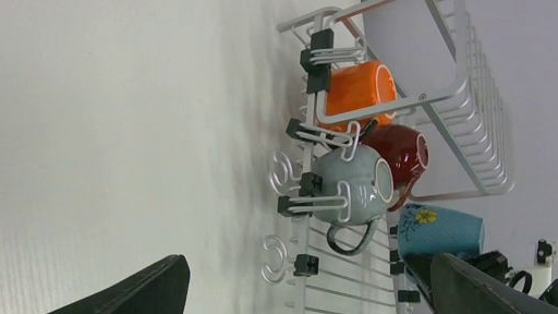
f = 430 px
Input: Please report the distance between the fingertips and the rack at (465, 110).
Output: ~37.0 centimeters.
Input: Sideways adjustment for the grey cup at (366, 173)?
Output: 6.5 centimeters right.
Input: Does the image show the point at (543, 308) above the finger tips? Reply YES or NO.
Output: NO.
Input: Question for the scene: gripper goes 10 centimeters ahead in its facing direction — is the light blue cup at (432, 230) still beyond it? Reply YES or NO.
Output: YES.
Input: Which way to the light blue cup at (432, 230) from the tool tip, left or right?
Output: Right.
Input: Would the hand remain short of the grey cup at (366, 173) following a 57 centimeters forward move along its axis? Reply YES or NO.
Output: NO.
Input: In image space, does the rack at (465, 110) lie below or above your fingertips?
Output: Above.
